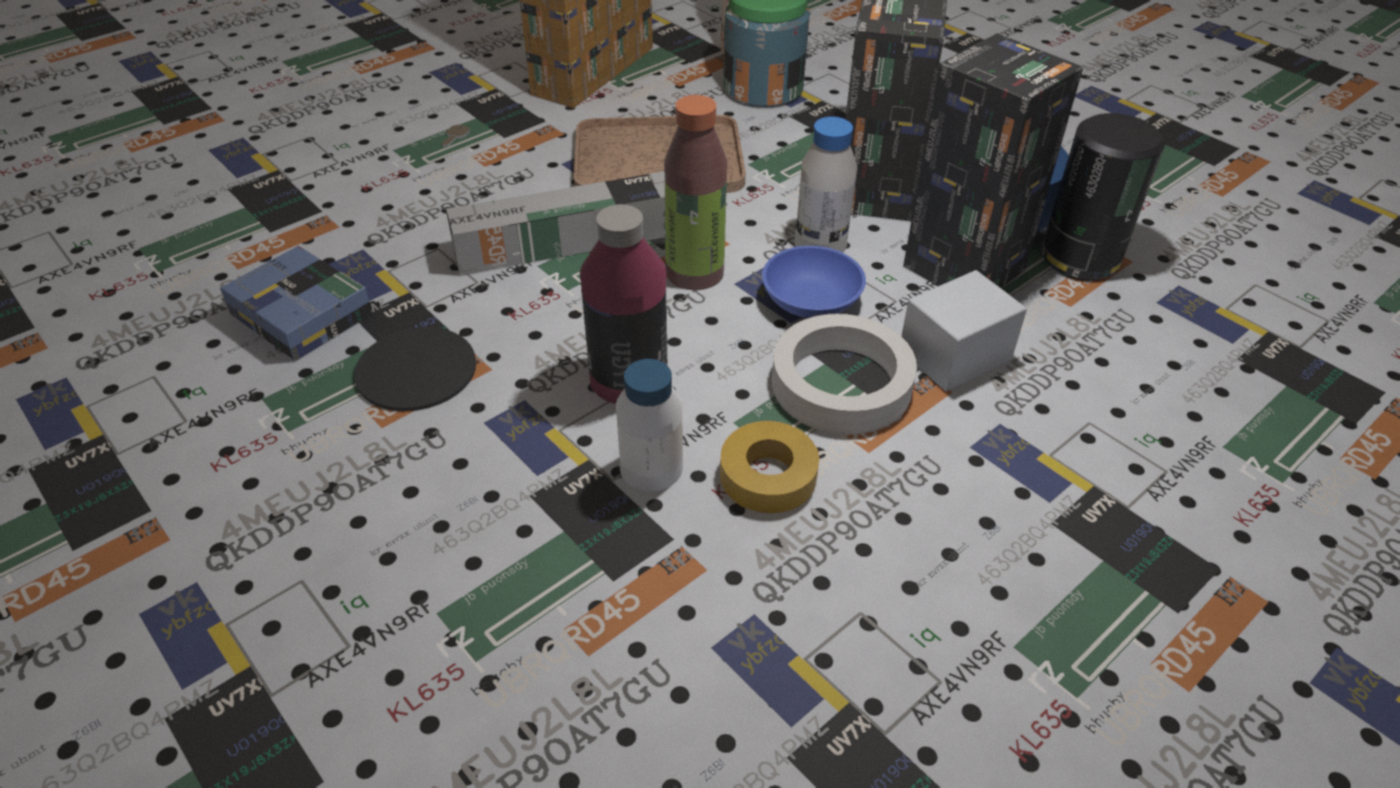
1. Estimate the camera's range to point (826, 97). [centimeters] Tell me briefly.
Roughly 107.1 cm from the viewpoint.
2. Quick check: how far is the box at (548, 222) from point (382, 650) in centimeters? Tell me briefly.
Somewhere around 38.6 cm.
3. Tell me how far into the scene point (995, 186) sits, measured from the camera. [centimeters] Answer in a sentence.
I'd say 75.2 cm.
